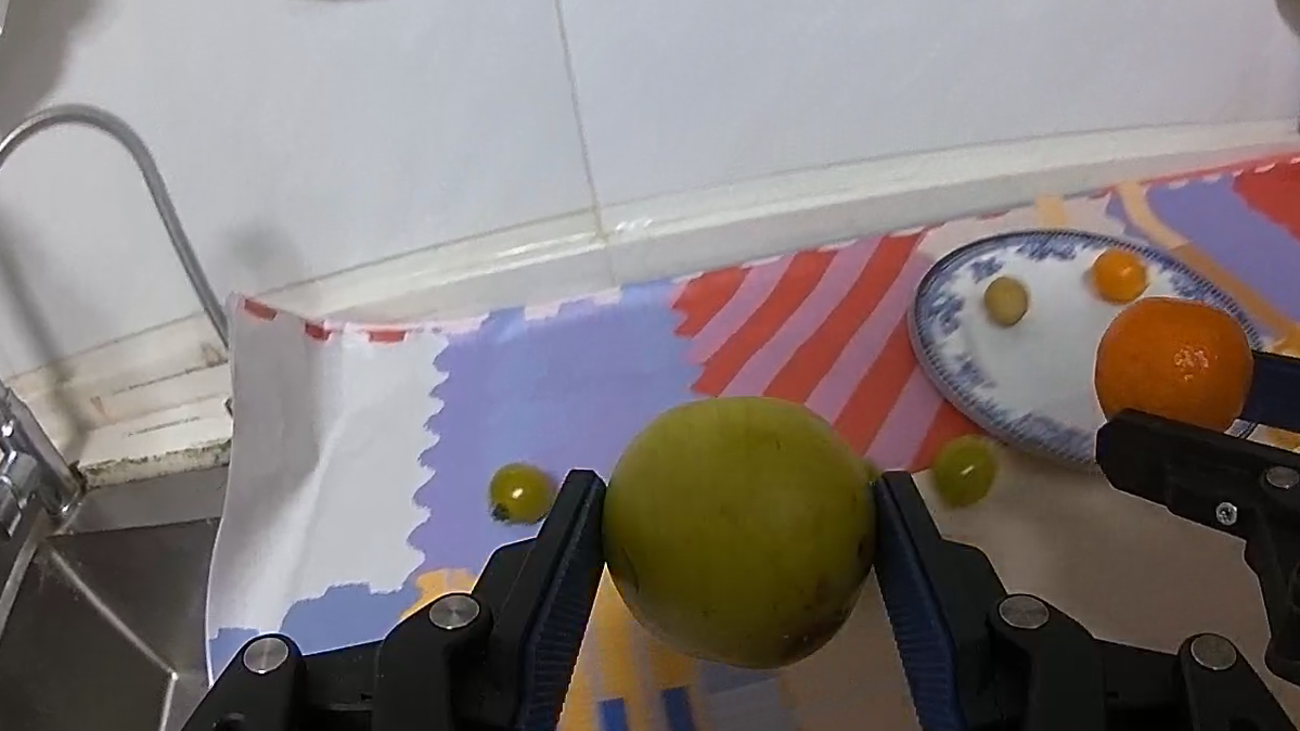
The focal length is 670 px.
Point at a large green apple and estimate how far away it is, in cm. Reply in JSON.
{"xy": [741, 556], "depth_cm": 9.6}
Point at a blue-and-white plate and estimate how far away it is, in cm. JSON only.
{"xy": [936, 340], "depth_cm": 34.7}
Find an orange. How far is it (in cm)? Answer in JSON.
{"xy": [1174, 356], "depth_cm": 11.9}
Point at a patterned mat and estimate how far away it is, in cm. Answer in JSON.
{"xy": [573, 361], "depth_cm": 37.7}
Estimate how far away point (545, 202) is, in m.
0.40
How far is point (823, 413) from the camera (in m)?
0.33
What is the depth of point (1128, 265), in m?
0.36
